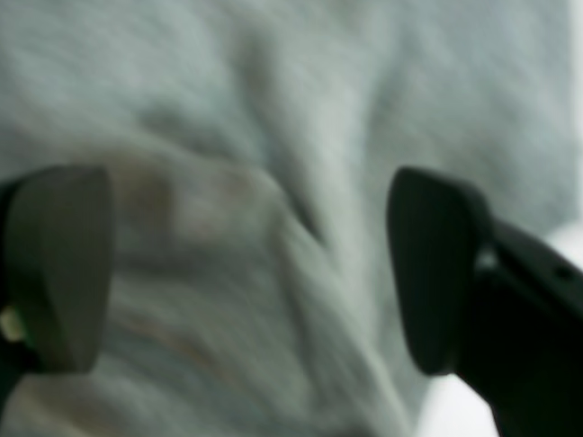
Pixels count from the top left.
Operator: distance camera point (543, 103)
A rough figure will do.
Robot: ~203 mm
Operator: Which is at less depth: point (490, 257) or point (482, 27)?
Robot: point (490, 257)
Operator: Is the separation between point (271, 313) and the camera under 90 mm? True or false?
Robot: false
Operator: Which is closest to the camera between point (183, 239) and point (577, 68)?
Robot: point (183, 239)
